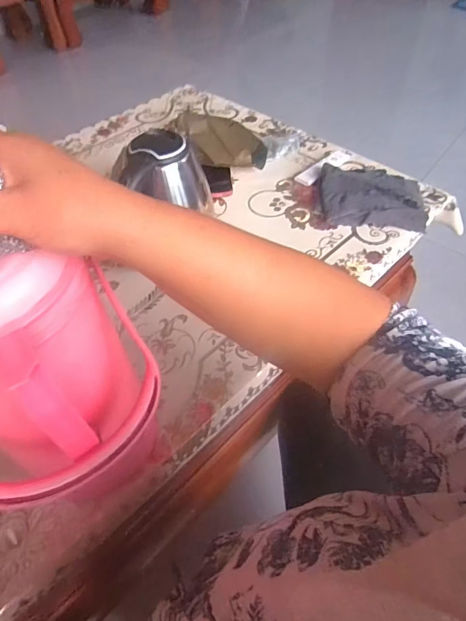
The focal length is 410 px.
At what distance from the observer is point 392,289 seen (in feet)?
3.119

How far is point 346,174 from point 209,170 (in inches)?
10.84

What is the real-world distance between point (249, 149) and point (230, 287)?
2.021ft

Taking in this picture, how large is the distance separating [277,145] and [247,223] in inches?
9.91

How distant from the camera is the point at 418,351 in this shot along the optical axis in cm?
28.9

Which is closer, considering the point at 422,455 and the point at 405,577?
the point at 405,577

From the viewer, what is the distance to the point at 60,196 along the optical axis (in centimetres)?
24.1

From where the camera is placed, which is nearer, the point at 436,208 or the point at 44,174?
the point at 44,174

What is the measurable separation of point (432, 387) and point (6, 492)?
0.297 meters

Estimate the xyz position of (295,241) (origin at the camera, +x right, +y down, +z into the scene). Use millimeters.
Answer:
(115, -125, 748)

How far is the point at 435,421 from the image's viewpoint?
9.56 inches

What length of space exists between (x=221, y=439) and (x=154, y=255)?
48.7 cm

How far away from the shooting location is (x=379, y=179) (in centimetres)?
80.6

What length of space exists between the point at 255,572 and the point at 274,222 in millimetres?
609

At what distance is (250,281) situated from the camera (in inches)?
11.55

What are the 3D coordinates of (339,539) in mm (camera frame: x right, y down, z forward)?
(71, 152, 273)

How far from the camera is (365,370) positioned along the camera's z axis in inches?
12.01

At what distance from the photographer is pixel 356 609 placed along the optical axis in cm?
18.0

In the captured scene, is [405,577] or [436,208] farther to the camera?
[436,208]

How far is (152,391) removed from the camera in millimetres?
331

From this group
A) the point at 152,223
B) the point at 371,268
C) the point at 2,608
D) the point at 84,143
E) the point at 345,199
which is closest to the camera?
the point at 152,223

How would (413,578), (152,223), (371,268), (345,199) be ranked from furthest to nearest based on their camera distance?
(345,199), (371,268), (152,223), (413,578)

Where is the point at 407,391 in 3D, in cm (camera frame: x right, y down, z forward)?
(11.4, 5.3, 26.7)
